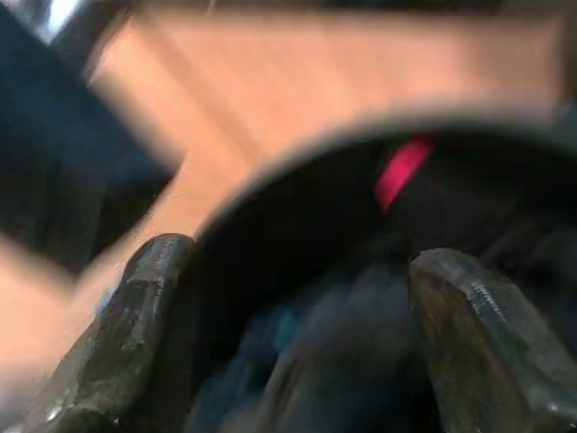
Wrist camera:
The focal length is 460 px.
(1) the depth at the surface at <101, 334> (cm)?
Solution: 6.3 centimetres
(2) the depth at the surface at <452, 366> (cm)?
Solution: 8.2 centimetres
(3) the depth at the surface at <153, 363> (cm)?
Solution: 6.0 centimetres
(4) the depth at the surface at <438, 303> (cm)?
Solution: 8.7 centimetres
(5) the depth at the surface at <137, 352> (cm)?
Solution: 6.1 centimetres
